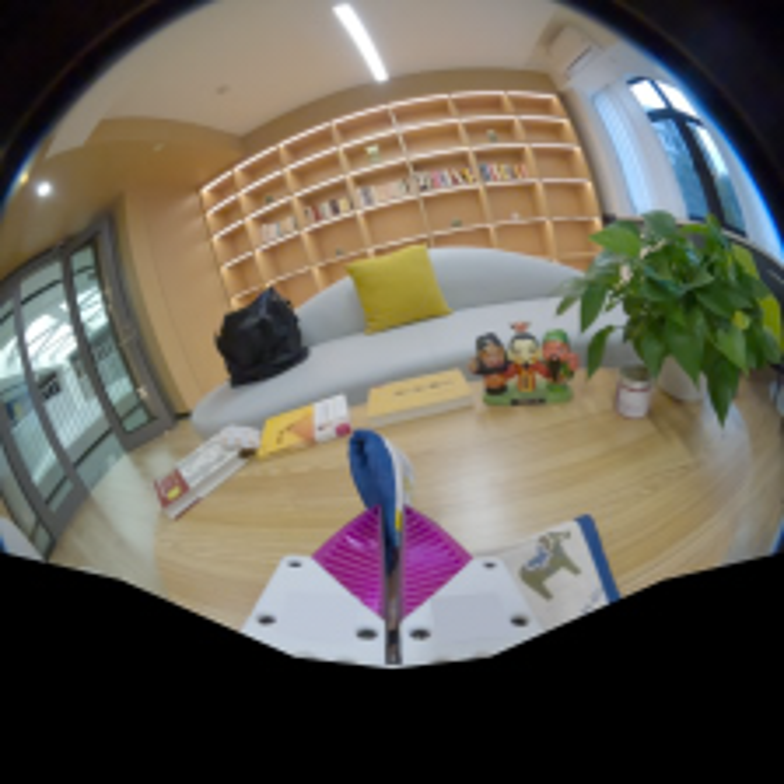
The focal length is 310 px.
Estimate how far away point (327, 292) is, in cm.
150.3
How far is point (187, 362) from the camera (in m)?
2.256
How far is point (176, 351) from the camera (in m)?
2.150
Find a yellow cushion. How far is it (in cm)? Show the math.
Position in the image: (400, 288)
Edge pixels: (363, 298), (437, 278)
Span in the image = √((437 - 363)² + (298 - 278)²) = 77 px
Physical span ≈ 36.6 cm
Distance = focal length × physical span / span in the image = 310 × 36.6 / 77 = 147.4 cm
